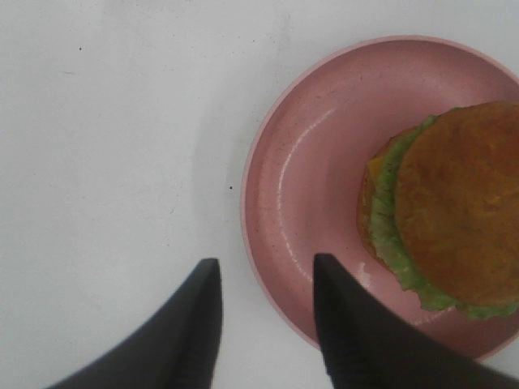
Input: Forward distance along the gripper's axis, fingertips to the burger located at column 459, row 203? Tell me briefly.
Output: Looks like 2.7 inches.
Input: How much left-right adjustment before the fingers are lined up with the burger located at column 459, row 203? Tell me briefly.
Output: Maybe 3.6 inches to the right.
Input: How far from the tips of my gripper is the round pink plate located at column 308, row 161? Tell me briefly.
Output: Around 6.2 inches, I'd say.
